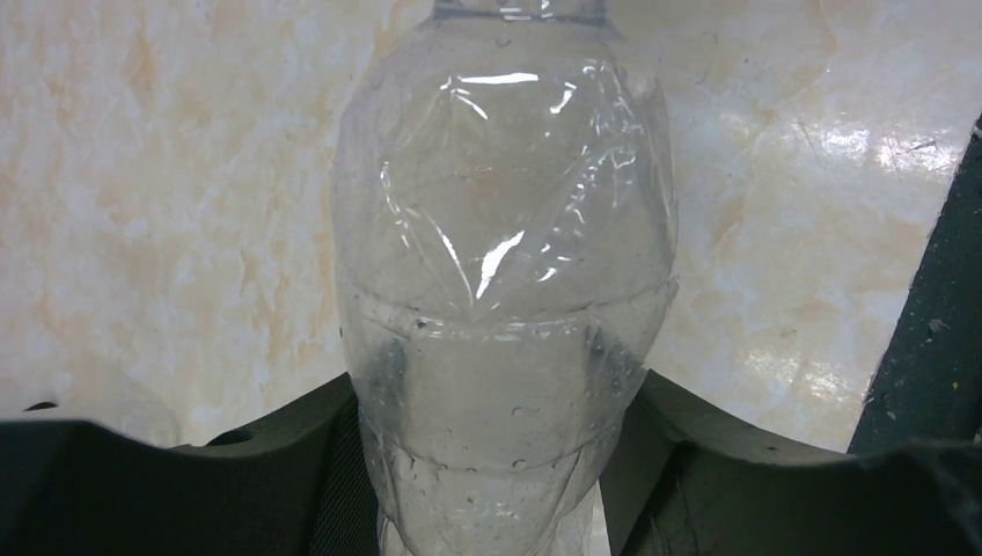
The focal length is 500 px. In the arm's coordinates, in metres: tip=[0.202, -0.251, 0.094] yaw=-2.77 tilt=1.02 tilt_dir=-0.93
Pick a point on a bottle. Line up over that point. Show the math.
Bottle: at (513, 433)
Where the gripper would land: (571, 337)
Gap right in the picture ≈ 0.030 m, ignoring height (the point only appears left of the landing spot because of the viewpoint)
Gap up in the picture ≈ -0.012 m
Picture right, in the arm's axes = (cos(yaw), sin(yaw)) = (cos(-2.77), sin(-2.77)) = (-0.932, -0.363)
Picture up, in the arm's axes = (-sin(yaw), cos(yaw)) = (0.363, -0.932)
Move = gap right × picture right + gap up × picture up = 0.030 × (-0.932, -0.363) + (-0.012) × (0.363, -0.932) = (-0.032, 0.000) m
Target = tip + move = (0.202, -0.251) + (-0.032, 0.000) = (0.170, -0.251) m
Length of the move = √((-0.032)² + 0.000²) = 0.032 m
Lined up already (within 0.02 m)? 0.032 ≥ 0.02, so no
